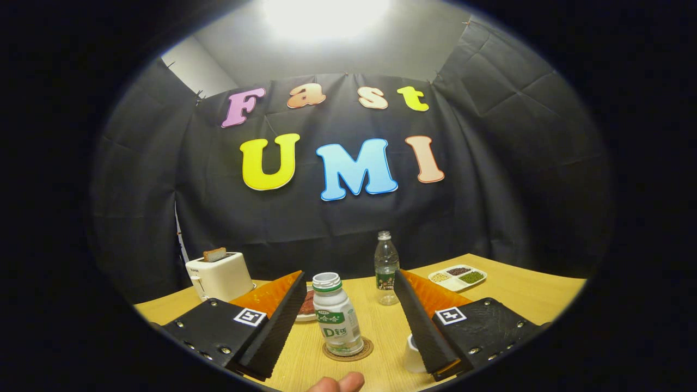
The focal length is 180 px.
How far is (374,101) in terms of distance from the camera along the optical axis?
2.854ft

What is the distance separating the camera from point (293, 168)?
2.566 ft

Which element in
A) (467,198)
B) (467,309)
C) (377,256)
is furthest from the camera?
(467,198)

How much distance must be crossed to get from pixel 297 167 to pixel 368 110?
1.727 feet

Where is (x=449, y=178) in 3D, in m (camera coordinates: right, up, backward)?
(0.502, 0.149, -0.839)

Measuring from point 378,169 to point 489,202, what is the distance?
61.6 cm

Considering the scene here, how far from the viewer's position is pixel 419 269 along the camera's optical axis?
0.623 m

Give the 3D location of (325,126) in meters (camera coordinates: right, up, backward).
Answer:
(-0.146, 0.449, -0.824)

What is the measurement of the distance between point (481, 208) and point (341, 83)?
116.3 cm

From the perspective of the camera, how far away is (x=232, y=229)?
702 millimetres

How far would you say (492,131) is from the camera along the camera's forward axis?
623mm

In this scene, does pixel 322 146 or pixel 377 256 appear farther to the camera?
pixel 322 146

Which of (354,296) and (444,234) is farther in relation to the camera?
(444,234)

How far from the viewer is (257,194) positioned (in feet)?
2.435

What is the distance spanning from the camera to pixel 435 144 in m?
0.855

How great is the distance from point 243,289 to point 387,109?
1.162 metres

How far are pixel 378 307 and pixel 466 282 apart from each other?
0.267 metres

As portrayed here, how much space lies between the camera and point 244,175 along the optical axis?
2.443 feet

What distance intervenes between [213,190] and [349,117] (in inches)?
32.69

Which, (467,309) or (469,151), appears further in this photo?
(469,151)

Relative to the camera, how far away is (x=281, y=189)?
0.761 meters

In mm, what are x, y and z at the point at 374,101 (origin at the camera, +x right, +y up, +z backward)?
(116, 670, -869)

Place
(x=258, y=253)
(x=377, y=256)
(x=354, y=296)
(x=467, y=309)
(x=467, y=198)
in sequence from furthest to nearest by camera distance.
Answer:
(x=467, y=198), (x=258, y=253), (x=354, y=296), (x=377, y=256), (x=467, y=309)
